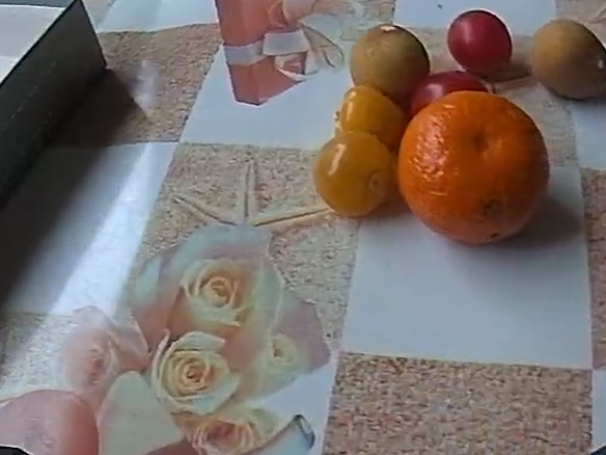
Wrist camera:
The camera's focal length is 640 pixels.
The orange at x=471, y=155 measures 3.7 cm across.
